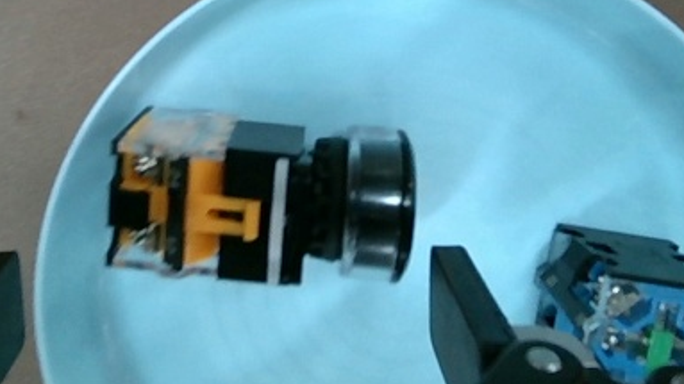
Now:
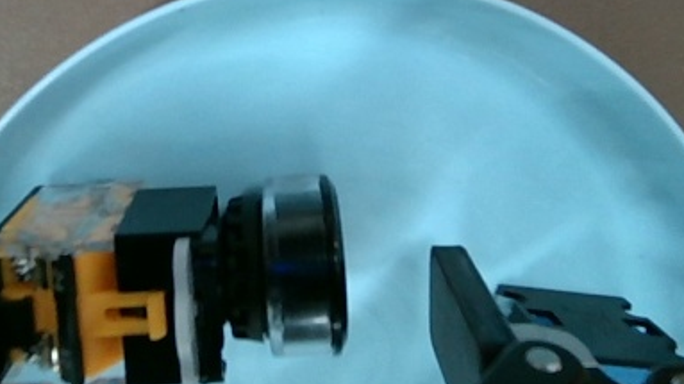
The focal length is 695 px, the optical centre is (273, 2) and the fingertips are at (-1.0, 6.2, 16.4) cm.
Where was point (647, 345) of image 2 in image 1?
out of view
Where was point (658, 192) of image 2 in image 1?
out of view
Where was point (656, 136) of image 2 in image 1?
out of view
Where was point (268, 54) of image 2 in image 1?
[357, 9]
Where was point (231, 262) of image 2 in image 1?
[317, 187]
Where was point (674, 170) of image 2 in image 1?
out of view
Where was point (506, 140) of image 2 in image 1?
[568, 93]
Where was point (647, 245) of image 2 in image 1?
out of view
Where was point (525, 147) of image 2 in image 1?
[587, 100]
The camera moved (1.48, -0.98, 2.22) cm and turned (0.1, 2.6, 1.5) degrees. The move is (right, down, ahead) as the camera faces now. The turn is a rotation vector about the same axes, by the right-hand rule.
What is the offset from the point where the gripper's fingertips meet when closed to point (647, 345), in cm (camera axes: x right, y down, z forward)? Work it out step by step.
Match in image 1: out of view, so can't triangulate
Depth by eye ≈ 14.5 cm
Right of the camera ≈ 7.9 cm
Down from the camera ≈ 7.3 cm
Offset = (right, down, depth) − fingertips = (7.9, 7.3, 14.5) − (-1.0, 6.2, 16.4) = (8.9, 1.1, -1.9) cm
Is that point where the fingertips would close? no
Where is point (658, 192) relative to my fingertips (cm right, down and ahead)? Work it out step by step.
Match in image 1: out of view, so can't triangulate
Depth by eye ≈ 15.3 cm
Right of the camera = (x − centre x) × depth ÷ focal length = (658 − 273) × 15.3 ÷ 695 = 8.5 cm
Down from the camera = (y − centre y) × depth ÷ focal length = (192 − 2) × 15.3 ÷ 695 = 4.2 cm
Offset = (right, down, depth) − fingertips = (8.5, 4.2, 15.3) − (-1.0, 6.2, 16.4) = (9.5, -2.0, -1.1) cm
Is that point where the fingertips would close? no
